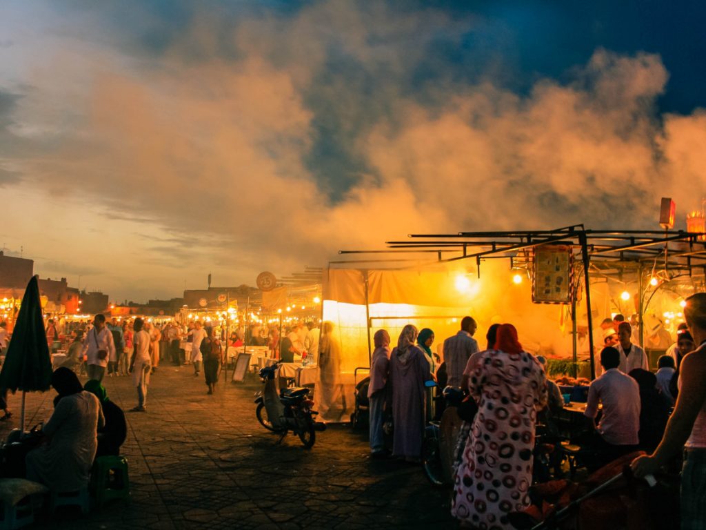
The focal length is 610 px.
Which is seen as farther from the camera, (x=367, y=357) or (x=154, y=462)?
(x=367, y=357)

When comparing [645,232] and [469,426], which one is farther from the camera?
[645,232]

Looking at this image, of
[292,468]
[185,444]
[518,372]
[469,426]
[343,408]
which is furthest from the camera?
[343,408]

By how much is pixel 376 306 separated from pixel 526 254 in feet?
11.4

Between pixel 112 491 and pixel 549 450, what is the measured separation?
4.66m

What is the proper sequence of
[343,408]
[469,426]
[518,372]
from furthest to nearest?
[343,408]
[469,426]
[518,372]

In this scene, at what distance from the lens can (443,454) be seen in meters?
7.38

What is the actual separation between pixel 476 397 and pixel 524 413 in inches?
17.2

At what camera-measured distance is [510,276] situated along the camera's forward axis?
48.4 feet

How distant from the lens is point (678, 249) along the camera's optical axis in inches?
509

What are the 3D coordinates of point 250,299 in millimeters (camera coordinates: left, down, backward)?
(4797, 1631, -28625)

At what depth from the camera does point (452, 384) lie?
935 centimetres

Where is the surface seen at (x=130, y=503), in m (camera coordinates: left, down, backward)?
(2.45, 2.63, -6.74)

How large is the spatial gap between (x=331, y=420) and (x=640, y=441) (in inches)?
285

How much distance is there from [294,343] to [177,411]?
7303 mm

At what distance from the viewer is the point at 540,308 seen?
15.8m

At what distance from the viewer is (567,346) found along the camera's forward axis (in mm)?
16297

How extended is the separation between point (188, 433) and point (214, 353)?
22.4 ft

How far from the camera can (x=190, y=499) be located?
6887 millimetres

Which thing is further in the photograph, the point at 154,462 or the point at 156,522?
the point at 154,462

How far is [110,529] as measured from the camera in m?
5.86

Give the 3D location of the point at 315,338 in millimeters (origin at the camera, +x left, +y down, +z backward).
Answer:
(1099, 2148, -17875)

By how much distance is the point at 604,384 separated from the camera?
21.4 ft
